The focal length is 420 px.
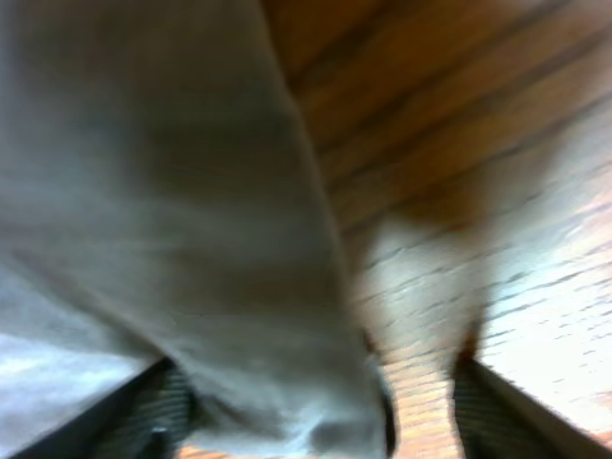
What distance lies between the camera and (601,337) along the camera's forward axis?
0.277 ft

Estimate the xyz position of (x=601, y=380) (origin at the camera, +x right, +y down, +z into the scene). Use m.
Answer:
(0.069, 0.036, 0.094)

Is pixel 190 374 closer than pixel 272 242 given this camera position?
No

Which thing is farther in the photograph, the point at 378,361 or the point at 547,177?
the point at 378,361

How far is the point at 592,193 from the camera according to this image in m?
0.063

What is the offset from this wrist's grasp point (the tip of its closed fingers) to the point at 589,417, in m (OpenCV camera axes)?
(0.071, 0.015, 0.010)

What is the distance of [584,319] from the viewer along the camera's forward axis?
0.267 ft

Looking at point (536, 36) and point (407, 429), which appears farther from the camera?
point (407, 429)

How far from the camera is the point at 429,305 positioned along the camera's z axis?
8.2 centimetres

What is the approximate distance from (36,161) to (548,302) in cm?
9.1

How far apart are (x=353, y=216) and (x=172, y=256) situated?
0.099 ft

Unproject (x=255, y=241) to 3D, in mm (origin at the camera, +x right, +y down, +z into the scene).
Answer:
(-8, 2, 64)

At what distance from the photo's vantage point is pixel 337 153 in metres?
0.063

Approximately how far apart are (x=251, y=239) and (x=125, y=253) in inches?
0.83

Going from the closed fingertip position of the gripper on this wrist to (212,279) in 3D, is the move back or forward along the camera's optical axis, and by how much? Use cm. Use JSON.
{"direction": "back", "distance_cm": 2.6}

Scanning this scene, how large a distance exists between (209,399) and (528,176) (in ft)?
0.255

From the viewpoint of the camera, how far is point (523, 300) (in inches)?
3.12

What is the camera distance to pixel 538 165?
6.1cm

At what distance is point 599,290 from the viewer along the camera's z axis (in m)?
0.076

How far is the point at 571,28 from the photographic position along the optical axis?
0.160 feet

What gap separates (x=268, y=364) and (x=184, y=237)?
33 millimetres

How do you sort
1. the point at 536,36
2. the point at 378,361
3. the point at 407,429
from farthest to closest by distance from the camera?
1. the point at 407,429
2. the point at 378,361
3. the point at 536,36

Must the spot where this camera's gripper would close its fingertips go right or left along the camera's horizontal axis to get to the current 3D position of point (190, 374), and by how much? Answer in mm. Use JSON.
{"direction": "left", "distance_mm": 27}

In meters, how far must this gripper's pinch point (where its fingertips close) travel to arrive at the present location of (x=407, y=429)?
0.040

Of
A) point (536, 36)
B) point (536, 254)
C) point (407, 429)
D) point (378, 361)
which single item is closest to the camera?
point (536, 36)

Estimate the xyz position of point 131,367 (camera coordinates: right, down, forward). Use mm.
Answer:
(-37, 30, 90)
